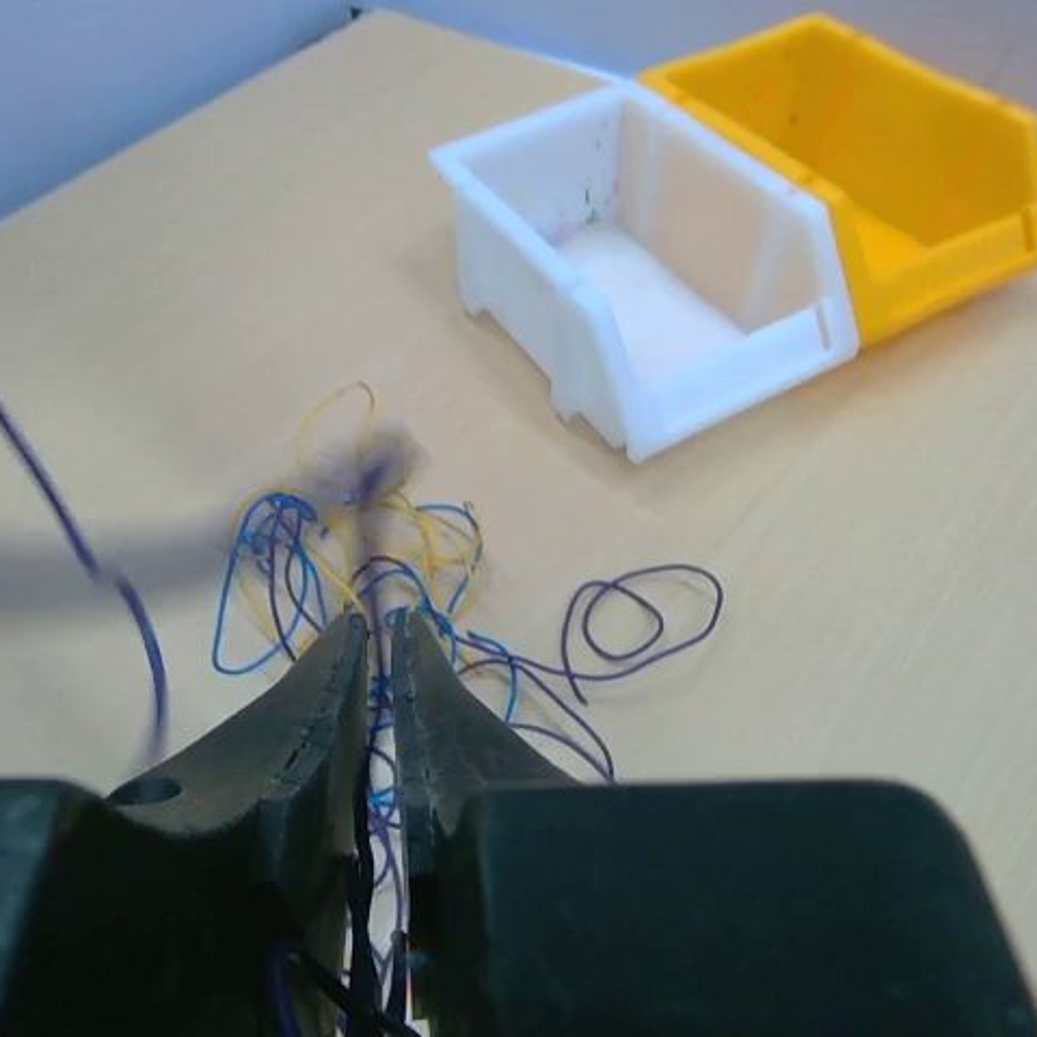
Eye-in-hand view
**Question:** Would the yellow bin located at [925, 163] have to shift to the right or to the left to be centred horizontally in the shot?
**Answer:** Left

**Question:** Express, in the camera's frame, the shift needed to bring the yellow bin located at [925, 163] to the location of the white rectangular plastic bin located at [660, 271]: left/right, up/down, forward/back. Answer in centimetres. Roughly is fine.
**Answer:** 13 cm left, 5 cm down and 3 cm forward

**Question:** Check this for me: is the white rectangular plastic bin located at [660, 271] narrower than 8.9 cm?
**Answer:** No

